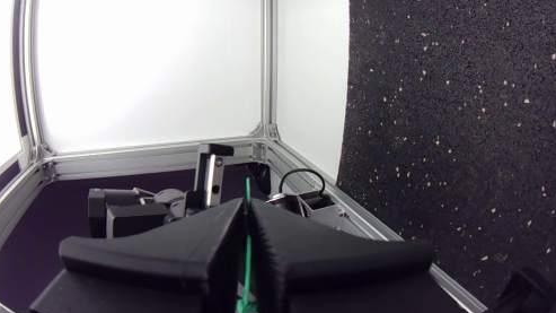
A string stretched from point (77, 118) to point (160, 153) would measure 0.289 metres.
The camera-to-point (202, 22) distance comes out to 0.638 metres.
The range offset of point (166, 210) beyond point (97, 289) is 0.154 metres.
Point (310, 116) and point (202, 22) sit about 0.411 metres from each other.
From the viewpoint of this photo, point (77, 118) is 0.581 metres away.
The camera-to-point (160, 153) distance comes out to 0.693 metres.
